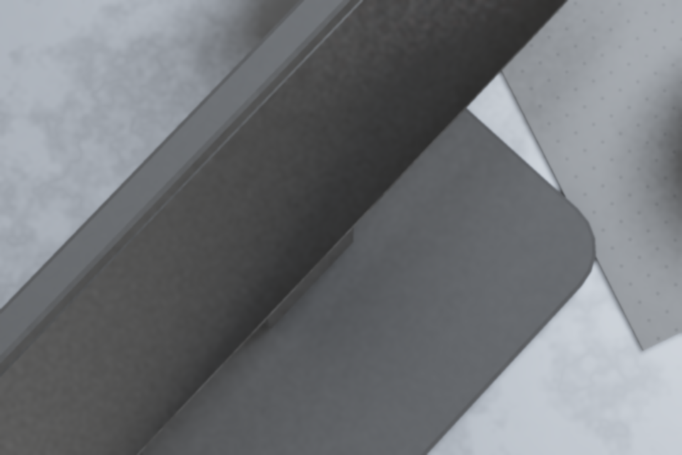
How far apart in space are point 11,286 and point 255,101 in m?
0.49

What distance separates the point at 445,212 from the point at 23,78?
0.688 ft

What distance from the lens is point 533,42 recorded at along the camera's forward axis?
0.87 m

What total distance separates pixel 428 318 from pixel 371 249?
0.04m

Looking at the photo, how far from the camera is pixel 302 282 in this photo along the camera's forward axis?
80.8 cm

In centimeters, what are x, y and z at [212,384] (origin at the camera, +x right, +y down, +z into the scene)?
(-5.8, 7.1, 83.9)

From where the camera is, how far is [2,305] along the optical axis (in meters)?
0.86

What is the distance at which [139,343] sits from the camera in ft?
1.66

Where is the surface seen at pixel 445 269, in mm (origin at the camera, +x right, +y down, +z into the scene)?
(48, 19, 847)

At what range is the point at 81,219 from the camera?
863mm

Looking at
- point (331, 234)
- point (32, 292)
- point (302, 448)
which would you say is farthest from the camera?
point (302, 448)

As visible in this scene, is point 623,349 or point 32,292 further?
point 623,349

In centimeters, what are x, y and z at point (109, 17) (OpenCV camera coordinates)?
(-11.0, -10.0, 87.8)

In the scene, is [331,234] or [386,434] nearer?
[331,234]

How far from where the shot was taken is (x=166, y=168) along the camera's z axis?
0.39 m

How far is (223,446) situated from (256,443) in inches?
0.58

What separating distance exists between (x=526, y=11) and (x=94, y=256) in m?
0.29

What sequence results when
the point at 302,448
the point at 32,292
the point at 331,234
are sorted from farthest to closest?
1. the point at 302,448
2. the point at 331,234
3. the point at 32,292

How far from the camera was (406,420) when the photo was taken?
0.84 m

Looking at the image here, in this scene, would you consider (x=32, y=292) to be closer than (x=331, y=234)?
Yes

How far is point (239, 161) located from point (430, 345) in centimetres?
42.4

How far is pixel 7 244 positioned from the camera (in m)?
0.86

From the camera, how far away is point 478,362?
0.84 m
